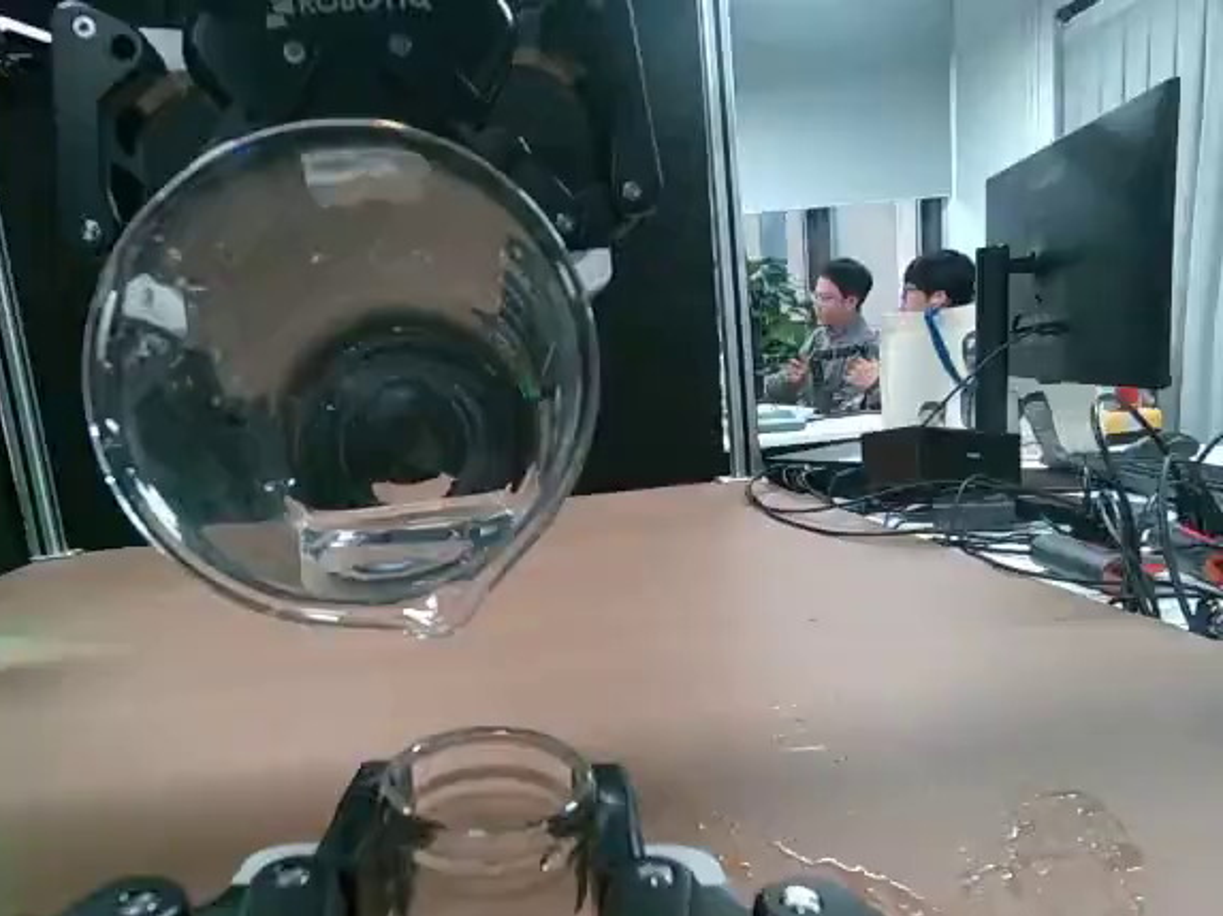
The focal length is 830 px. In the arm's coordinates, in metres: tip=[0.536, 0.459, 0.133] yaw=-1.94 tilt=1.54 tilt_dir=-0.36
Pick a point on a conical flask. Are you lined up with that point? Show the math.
Conical flask: at (494, 795)
Spot straight below the gripper: (497, 805)
Error right in the picture ≈ 0.000 m
Error up in the picture ≈ 0.001 m
Picture right, in the arm's axes = (cos(yaw), sin(yaw)) = (cos(-1.94), sin(-1.94)) = (-0.361, -0.933)
Picture up, in the arm's axes = (-sin(yaw), cos(yaw)) = (0.933, -0.361)
Move = error right · picture right + error up · picture up = 0.000 · (-0.361, -0.933) + 0.001 · (0.933, -0.361) = (0.001, 0.000) m
Target = tip + move = (0.536, 0.459) + (0.001, 0.000) = (0.537, 0.459) m
Length of the move = √(0.001² + 0.000²) = 0.001 m
Lined up (within 0.02 m)? 0.001 < 0.02, so yes
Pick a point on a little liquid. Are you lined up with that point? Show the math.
Little liquid: at (404, 545)
Spot straight below the gripper: (497, 805)
Error right in the picture ≈ -0.022 m
Error up in the picture ≈ 0.054 m
Picture right, in the arm's axes = (cos(yaw), sin(yaw)) = (cos(-1.94), sin(-1.94)) = (-0.361, -0.933)
Picture up, in the arm's axes = (-sin(yaw), cos(yaw)) = (0.933, -0.361)
Move = error right · picture right + error up · picture up = -0.022 · (-0.361, -0.933) + 0.054 · (0.933, -0.361) = (0.058, 0.001) m
Target = tip + move = (0.536, 0.459) + (0.058, 0.001) = (0.594, 0.460) m
Length of the move = √(0.058² + 0.001²) = 0.058 m
Lined up (within 0.02 m)? 0.058 ≥ 0.02, so no
